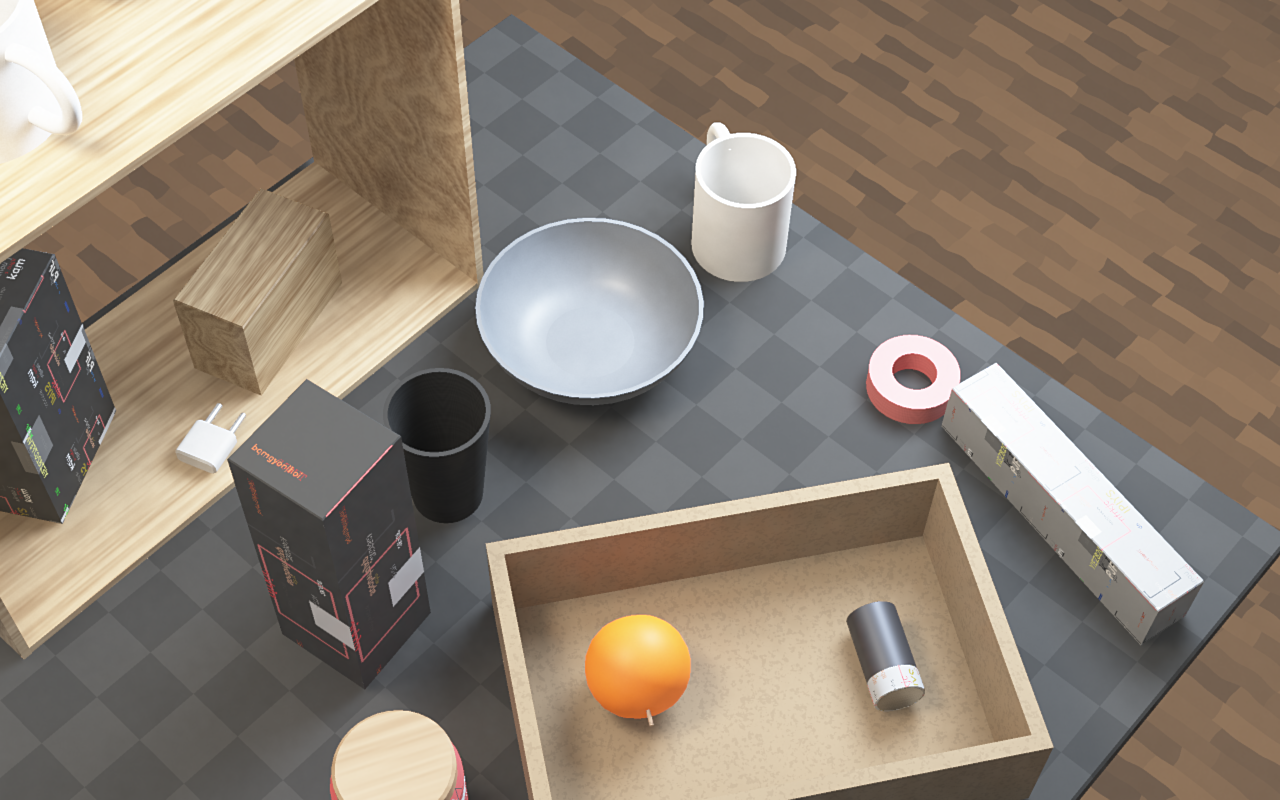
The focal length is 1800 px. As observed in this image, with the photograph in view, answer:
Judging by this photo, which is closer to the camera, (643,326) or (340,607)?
(340,607)

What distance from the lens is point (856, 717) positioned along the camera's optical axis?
1131 millimetres

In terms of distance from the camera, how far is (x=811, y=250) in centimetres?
135.2

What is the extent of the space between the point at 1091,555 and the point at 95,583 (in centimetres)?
64.7

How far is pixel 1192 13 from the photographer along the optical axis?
250.4 centimetres

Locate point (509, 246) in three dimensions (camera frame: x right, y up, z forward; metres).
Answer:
(-0.093, 0.110, 1.289)

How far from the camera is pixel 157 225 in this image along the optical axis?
2.26 metres

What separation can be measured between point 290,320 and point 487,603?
25.1cm

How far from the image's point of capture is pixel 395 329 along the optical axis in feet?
4.25

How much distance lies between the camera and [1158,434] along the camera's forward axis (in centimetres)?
209.8

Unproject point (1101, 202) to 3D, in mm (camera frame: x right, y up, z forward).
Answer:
(589, 252, 2301)

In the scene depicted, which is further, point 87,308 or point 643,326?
point 87,308

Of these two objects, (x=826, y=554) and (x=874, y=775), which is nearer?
(x=874, y=775)

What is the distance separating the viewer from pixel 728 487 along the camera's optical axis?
1231 mm

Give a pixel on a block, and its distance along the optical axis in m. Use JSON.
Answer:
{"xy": [259, 291], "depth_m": 1.213}

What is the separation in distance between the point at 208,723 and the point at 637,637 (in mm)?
277

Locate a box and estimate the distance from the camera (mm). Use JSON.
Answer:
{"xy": [1071, 504], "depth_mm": 1171}

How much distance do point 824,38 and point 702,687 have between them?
1501 millimetres

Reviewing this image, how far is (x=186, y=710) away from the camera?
1.13 m
